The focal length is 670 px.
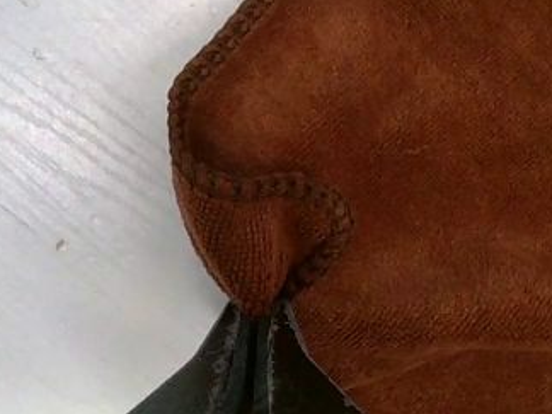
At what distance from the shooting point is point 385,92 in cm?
16.5

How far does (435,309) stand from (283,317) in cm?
5.3

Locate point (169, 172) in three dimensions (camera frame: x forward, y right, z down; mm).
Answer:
(170, -27, -9)

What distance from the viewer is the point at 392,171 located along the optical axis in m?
0.17

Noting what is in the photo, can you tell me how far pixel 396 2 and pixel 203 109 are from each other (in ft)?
0.18

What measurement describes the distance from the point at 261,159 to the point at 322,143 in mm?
16

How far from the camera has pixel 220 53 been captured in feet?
0.53

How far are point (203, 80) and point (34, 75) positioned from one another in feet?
0.14

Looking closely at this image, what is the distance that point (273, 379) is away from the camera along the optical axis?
0.325ft

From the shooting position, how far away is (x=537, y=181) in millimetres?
170

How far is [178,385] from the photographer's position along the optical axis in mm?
97

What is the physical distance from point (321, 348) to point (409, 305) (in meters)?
0.03

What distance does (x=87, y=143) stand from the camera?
168 millimetres

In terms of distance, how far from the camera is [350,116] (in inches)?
6.52

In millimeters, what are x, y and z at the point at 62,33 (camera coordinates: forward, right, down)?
(162, -52, -42)

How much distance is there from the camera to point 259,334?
123 mm

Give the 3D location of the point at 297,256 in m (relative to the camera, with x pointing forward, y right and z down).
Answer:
(0.168, 0.006, 0.012)

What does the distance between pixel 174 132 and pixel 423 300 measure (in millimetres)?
75
